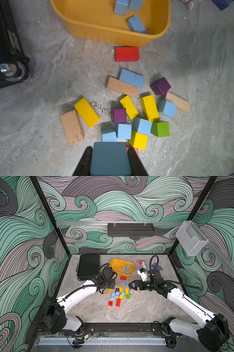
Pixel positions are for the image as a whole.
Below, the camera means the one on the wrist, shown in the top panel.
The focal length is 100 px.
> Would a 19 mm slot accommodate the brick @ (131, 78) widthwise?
No
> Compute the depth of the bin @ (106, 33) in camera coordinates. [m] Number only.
0.212
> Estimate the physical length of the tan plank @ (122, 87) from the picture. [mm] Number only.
75
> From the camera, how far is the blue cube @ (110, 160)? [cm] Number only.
7.9
